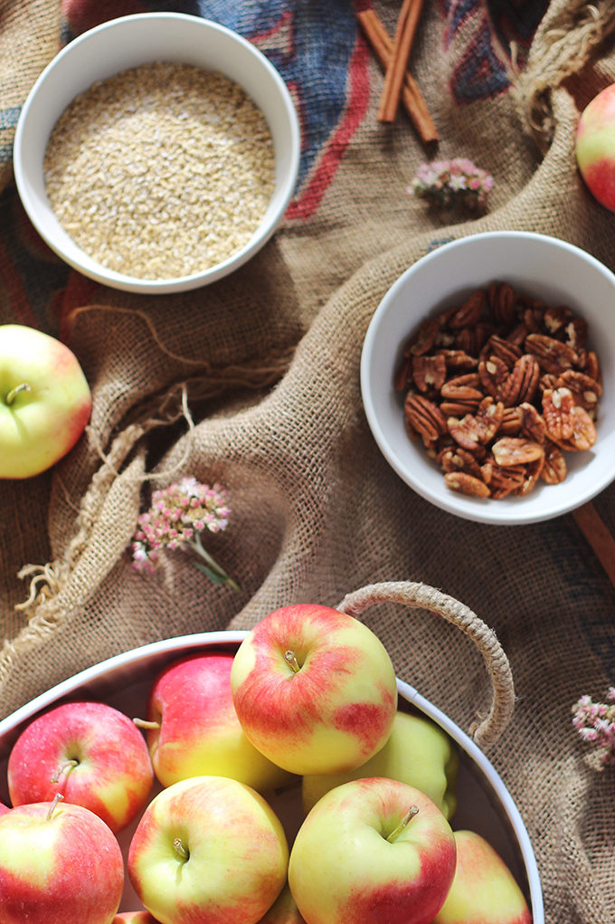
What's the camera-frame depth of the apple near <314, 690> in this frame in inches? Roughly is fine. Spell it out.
Seventeen inches
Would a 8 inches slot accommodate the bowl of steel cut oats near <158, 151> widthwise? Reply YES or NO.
YES
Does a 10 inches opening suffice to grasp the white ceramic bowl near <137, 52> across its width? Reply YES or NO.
YES
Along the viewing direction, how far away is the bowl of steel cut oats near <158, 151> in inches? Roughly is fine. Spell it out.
Twenty-one inches
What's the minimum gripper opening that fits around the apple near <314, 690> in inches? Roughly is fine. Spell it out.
Three inches
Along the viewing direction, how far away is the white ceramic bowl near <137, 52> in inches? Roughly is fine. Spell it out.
Twenty-two inches
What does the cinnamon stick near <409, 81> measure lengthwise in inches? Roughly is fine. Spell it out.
Three inches
